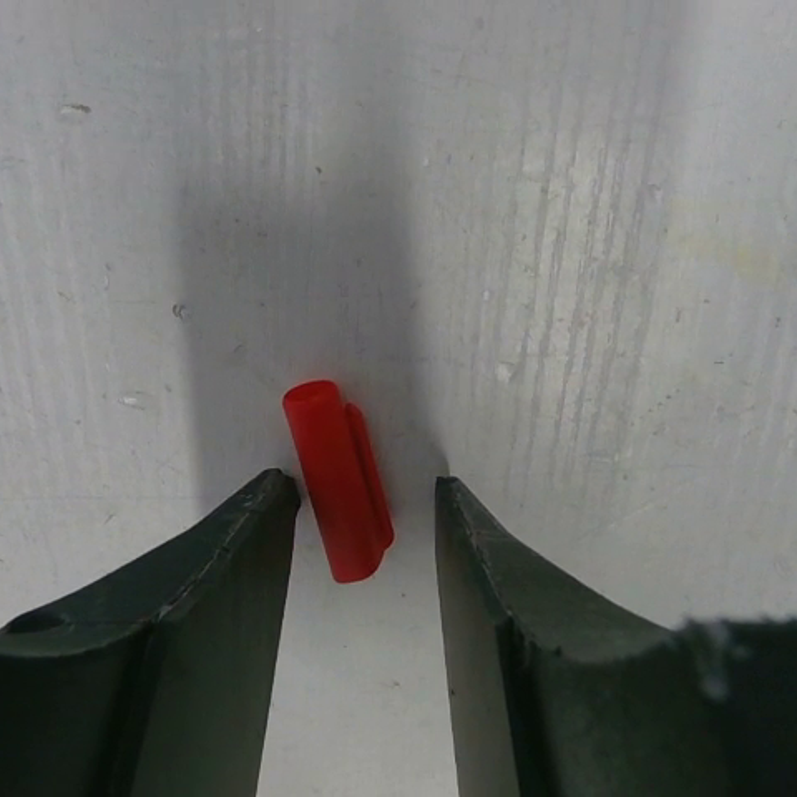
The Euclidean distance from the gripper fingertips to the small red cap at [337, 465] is 1 centimeter.
